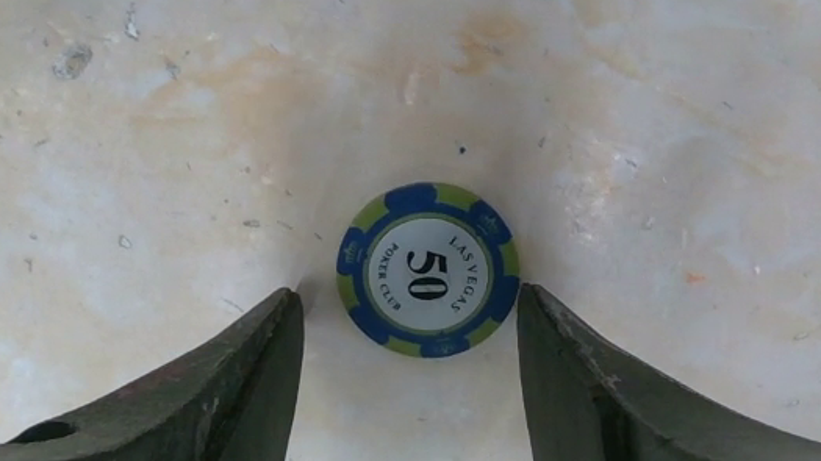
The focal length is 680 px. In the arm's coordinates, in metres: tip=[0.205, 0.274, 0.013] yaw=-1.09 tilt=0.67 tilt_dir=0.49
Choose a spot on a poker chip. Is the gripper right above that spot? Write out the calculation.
Poker chip: pixel (429, 255)
Going straight down, the gripper lands at: (409, 299)
Offset right in the image ≈ 0.004 m
Offset up in the image ≈ 0.010 m
Image right, in the arm's axes = (cos(yaw), sin(yaw)) = (cos(-1.09), sin(-1.09)) = (0.462, -0.887)
Image up, in the arm's axes = (-sin(yaw), cos(yaw)) = (0.887, 0.462)
Move = offset right × image right + offset up × image up = 0.004 × (0.462, -0.887) + 0.010 × (0.887, 0.462) = (0.011, 0.001) m
Target = tip + move = (0.205, 0.274) + (0.011, 0.001) = (0.216, 0.275) m
Length of the move = √(0.011² + 0.001²) = 0.011 m
Lined up (within 0.02 m)? 0.011 < 0.02, so yes
